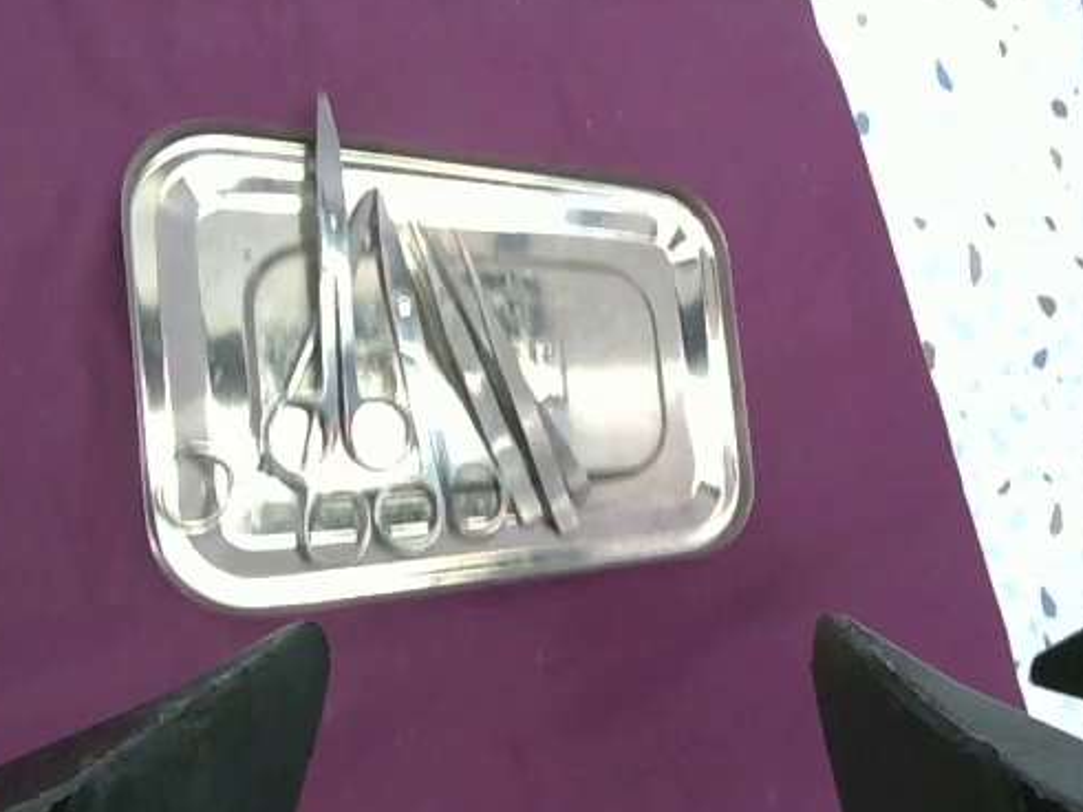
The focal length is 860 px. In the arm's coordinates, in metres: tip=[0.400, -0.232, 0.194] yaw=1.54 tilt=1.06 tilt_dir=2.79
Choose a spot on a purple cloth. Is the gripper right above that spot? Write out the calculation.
Purple cloth: pixel (567, 806)
Going straight down, the gripper lands at: (342, 616)
Offset right in the image ≈ 0.090 m
Offset up in the image ≈ -0.074 m
Image right, in the arm's axes = (cos(yaw), sin(yaw)) = (cos(1.54), sin(1.54)) = (0.031, 1.000)
Image up, in the arm's axes = (-sin(yaw), cos(yaw)) = (-1.000, 0.031)
Move = offset right × image right + offset up × image up = 0.090 × (0.031, 1.000) + (-0.074) × (-1.000, 0.031) = (0.077, 0.088) m
Goal = tip + move = (0.400, -0.232) + (0.077, 0.088) = (0.477, -0.144) m
Distance to move = √(0.077² + 0.088²) = 0.117 m
Lined up (within 0.02 m)? 0.117 ≥ 0.02, so no
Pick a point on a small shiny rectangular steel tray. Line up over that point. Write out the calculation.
Small shiny rectangular steel tray: pixel (601, 281)
Going straight down, the gripper lands at: (342, 616)
Offset right in the image ≈ 0.103 m
Offset up in the image ≈ 0.142 m
Image right, in the arm's axes = (cos(yaw), sin(yaw)) = (cos(1.54), sin(1.54)) = (0.031, 1.000)
Image up, in the arm's axes = (-sin(yaw), cos(yaw)) = (-1.000, 0.031)
Move = offset right × image right + offset up × image up = 0.103 × (0.031, 1.000) + 0.142 × (-1.000, 0.031) = (-0.139, 0.107) m
Goal = tip + move = (0.400, -0.232) + (-0.139, 0.107) = (0.261, -0.125) m
Distance to move = √((-0.139)² + 0.107²) = 0.175 m
Lined up before moving (within 0.02 m)? 0.175 ≥ 0.02, so no
